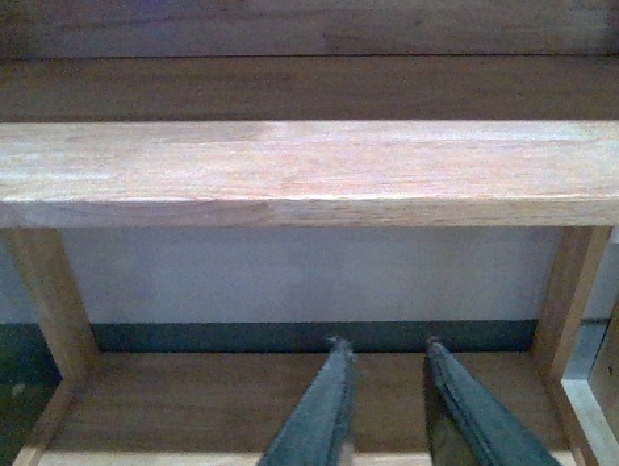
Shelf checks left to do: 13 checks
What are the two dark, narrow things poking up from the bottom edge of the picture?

The gripper's fingers

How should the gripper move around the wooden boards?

Slowly, without bumping or scraping them

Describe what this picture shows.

Two dark gripper fingers reach toward an empty wooden shelf unit with a pale wall behind it.

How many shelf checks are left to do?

13 checks

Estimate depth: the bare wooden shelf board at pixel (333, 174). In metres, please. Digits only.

0.295

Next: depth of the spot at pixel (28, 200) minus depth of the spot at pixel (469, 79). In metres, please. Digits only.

-0.167

